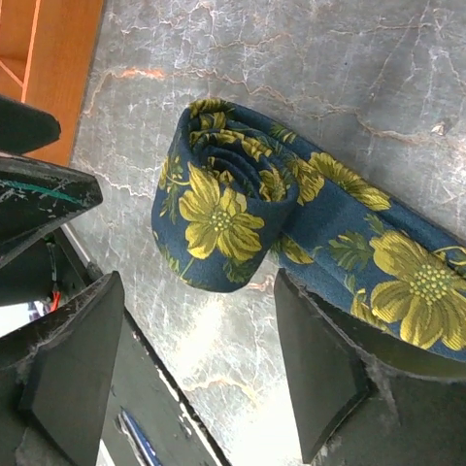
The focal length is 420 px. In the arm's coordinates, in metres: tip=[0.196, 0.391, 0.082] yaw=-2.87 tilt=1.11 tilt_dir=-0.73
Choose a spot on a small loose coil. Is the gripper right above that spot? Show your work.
Small loose coil: at (225, 199)
Where the gripper would land: (305, 267)
Gap right in the picture ≈ 0.001 m
Gap up in the picture ≈ 0.030 m
Picture right, in the arm's axes = (cos(yaw), sin(yaw)) = (cos(-2.87), sin(-2.87)) = (-0.963, -0.268)
Picture up, in the arm's axes = (-sin(yaw), cos(yaw)) = (0.268, -0.963)
Move = gap right · picture right + gap up · picture up = 0.001 · (-0.963, -0.268) + 0.030 · (0.268, -0.963) = (0.007, -0.029) m
Goal = tip + move = (0.196, 0.391) + (0.007, -0.029) = (0.203, 0.362) m
Distance to move = √(0.007² + (-0.029)²) = 0.030 m
Lined up (within 0.02 m)? 0.030 ≥ 0.02, so no
